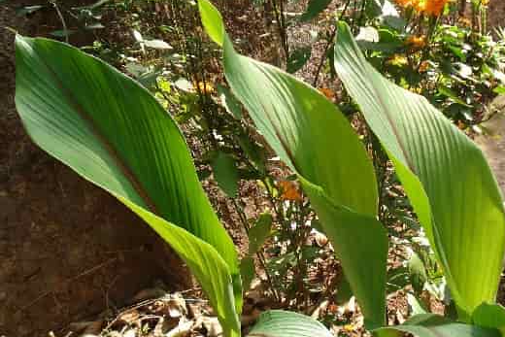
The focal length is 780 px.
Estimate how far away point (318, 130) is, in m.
0.929
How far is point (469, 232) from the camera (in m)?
0.935
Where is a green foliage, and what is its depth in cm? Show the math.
Location: (434, 176)
Endpoints: (344, 24), (495, 292)
Size in the image = √((495 - 344)² + (292 - 24)²) = 308 px
Actual size ≈ 36.6 cm
Depth = focal length · actual size / size in the image = 780 · 36.6 / 308 = 92.7 cm
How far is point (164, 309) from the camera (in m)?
1.347
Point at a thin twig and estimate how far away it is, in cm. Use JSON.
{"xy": [328, 46], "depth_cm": 116.5}
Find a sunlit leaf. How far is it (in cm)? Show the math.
Location: (126, 155)
Endpoints: (18, 36), (240, 304)
Size in the image = √((240 - 18)² + (304 - 36)²) = 348 px
Actual size ≈ 38.9 cm
Depth = focal length · actual size / size in the image = 780 · 38.9 / 348 = 87.2 cm
